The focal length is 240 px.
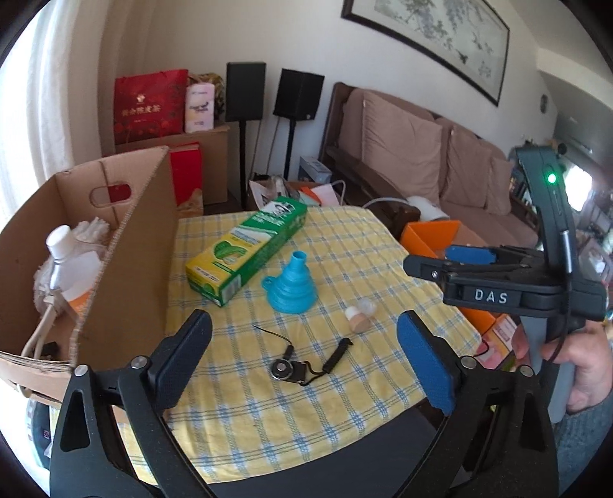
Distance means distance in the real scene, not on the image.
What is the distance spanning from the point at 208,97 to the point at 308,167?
60.5 cm

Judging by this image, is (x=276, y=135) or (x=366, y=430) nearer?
(x=366, y=430)

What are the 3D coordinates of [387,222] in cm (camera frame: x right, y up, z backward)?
(24.3, 6.9, -66.3)

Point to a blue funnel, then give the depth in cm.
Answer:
[293, 284], 26.9 cm

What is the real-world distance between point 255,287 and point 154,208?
0.534 ft

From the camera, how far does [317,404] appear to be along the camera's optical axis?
0.631 feet

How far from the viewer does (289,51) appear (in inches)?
31.85

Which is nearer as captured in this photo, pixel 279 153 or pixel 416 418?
pixel 416 418

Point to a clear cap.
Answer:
(367,306)

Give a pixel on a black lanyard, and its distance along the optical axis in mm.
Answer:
(303,364), 221 mm

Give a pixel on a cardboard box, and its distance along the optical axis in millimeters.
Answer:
(127, 245), 148 millimeters

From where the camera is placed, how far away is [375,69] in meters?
0.976

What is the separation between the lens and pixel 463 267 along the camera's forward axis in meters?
0.131

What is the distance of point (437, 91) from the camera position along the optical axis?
1.142 metres

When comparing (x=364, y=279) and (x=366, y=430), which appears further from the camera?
(x=364, y=279)

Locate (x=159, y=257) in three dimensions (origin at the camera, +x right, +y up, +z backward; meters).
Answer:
(-0.174, -0.013, -0.247)

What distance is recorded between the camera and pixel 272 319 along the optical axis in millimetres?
269

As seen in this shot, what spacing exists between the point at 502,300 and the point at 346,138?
3.611 feet

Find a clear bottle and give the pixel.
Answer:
[73, 261]

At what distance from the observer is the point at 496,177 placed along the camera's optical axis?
52.95 inches

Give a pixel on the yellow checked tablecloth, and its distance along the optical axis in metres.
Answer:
[345, 245], 0.410 metres

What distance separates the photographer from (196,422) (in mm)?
155

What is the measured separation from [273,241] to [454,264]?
0.250 metres
